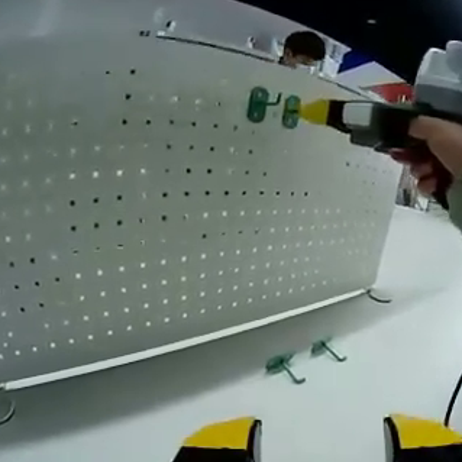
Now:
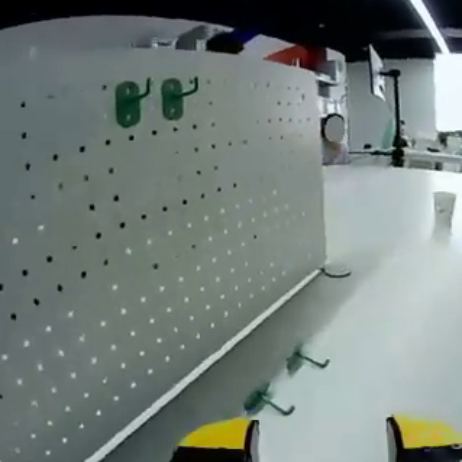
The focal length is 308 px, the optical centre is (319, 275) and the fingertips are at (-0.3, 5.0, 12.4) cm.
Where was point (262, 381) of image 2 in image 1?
[288, 352]
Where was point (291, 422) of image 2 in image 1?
[301, 390]
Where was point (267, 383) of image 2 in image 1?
[291, 354]
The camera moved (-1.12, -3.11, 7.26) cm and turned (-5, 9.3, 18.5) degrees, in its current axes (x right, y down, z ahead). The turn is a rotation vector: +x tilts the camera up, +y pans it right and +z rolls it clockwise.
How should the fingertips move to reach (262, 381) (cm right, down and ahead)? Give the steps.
Same point in image 1: (288, 352)
Lens distortion: too large to triangulate
Depth ≈ 33.8 cm
Right of the camera ≈ -6.5 cm
Down from the camera ≈ 12.2 cm
From the fingertips = (right, down, depth) − fingertips = (-6.5, 12.2, 33.8) − (-0.3, 5.0, 12.4) = (-6.2, 7.2, 21.4) cm
Would the fingertips close on that exact spot? no
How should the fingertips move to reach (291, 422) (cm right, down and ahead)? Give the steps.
Same point in image 1: (301, 390)
Lens distortion: too large to triangulate
Depth ≈ 28.5 cm
Right of the camera ≈ -2.8 cm
Down from the camera ≈ 14.8 cm
From the fingertips = (right, down, depth) − fingertips = (-2.8, 14.8, 28.5) − (-0.3, 5.0, 12.4) = (-2.5, 9.8, 16.1) cm
Would the fingertips close on that exact spot? no
